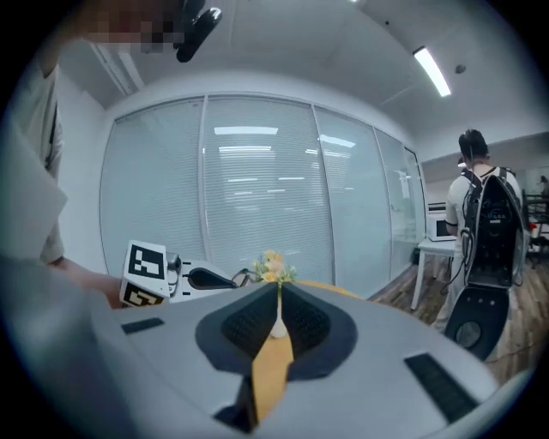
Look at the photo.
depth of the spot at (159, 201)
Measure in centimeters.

Depth: 76.8 centimeters.

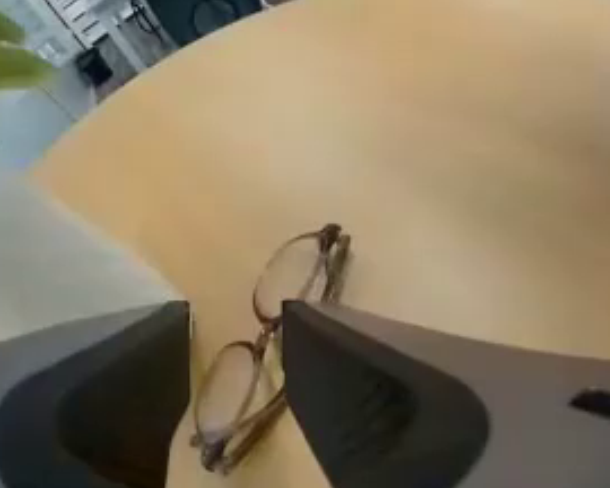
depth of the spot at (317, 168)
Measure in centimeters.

Depth: 28.0 centimeters.

